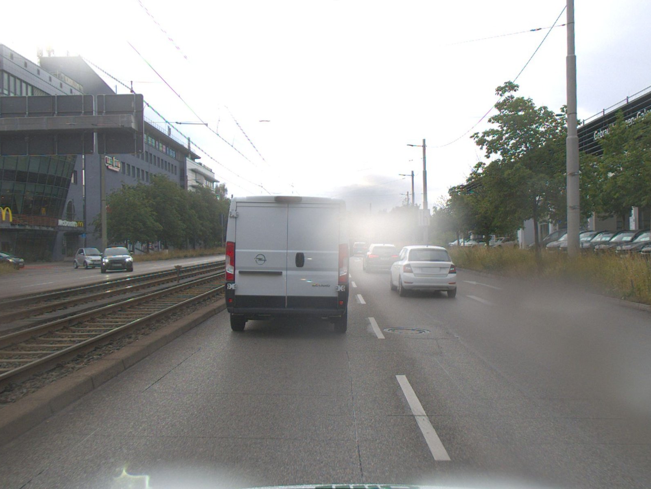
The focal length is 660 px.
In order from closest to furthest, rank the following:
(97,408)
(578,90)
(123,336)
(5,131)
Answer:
(97,408)
(123,336)
(578,90)
(5,131)

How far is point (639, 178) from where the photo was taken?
60.3 ft

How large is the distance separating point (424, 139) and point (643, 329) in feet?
185

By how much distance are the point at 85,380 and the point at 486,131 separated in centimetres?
2693

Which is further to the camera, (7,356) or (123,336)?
(123,336)

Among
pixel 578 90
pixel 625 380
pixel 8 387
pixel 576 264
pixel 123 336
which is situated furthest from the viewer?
pixel 578 90

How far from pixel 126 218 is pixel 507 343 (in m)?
66.2

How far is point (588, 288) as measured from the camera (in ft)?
63.3

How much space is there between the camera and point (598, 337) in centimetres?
1102

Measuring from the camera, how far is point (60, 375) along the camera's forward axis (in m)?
7.54

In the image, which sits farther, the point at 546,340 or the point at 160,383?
the point at 546,340

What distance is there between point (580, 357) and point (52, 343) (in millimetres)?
8138

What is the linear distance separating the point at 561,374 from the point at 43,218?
72.3 metres

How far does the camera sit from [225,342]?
33.1 ft

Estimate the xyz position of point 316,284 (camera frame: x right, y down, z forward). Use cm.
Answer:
(-13, 58, 990)

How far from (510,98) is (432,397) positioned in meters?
25.5

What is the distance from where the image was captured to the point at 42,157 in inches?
1261

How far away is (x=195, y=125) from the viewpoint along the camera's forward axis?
2453cm

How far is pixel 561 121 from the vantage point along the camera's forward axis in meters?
28.7

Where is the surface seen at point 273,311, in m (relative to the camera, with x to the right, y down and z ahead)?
(-0.78, 0.96, 9.86)

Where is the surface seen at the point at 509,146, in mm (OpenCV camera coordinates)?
(8635, -4356, 30661)

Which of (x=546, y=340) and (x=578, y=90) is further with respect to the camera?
(x=578, y=90)

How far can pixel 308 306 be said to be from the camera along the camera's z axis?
9.90 meters
